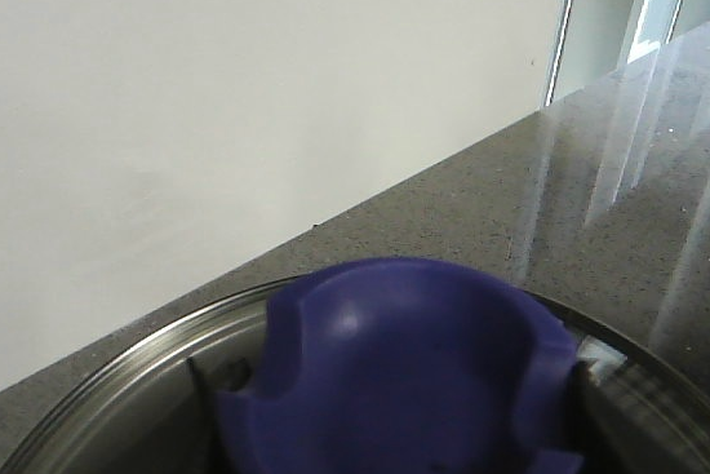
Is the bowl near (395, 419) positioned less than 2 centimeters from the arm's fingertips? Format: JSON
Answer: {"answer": true}
